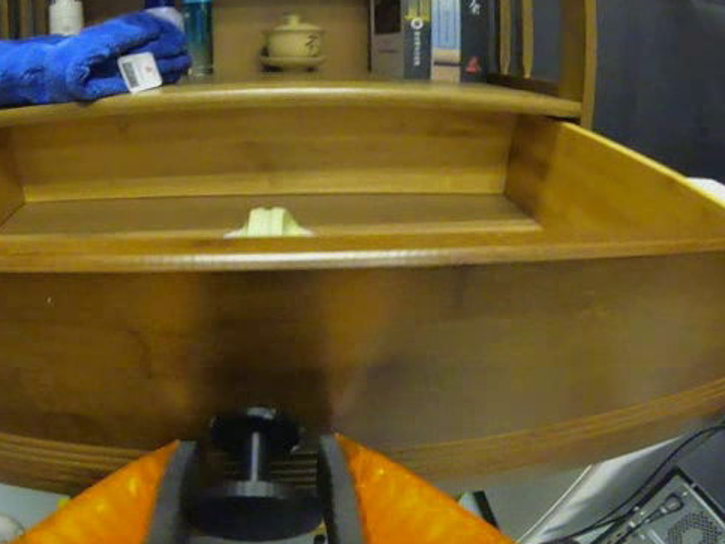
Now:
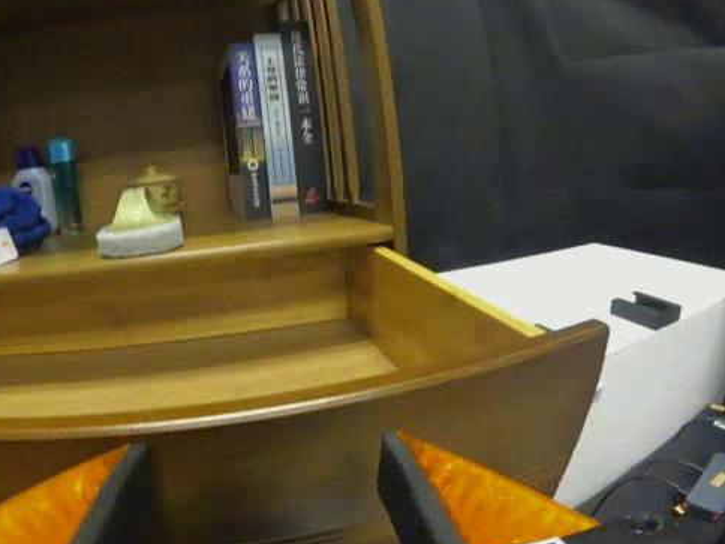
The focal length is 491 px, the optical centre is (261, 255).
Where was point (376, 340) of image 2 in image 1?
[547, 220]
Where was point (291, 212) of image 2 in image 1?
[451, 77]
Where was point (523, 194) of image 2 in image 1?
[642, 118]
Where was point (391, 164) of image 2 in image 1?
[585, 41]
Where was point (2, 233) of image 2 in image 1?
[146, 57]
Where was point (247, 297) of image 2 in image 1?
[406, 157]
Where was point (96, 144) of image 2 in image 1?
out of view
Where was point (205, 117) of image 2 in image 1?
out of view
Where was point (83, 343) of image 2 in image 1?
[218, 191]
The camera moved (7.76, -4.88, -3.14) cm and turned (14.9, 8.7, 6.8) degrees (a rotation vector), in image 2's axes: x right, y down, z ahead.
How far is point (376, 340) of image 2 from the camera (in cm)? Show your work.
Same point in image 1: (547, 220)
Lens distortion: too large to triangulate
Depth ≈ 44.9 cm
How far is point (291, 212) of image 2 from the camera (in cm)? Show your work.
Same point in image 1: (451, 77)
Lens distortion: too large to triangulate
Depth ≈ 59.6 cm
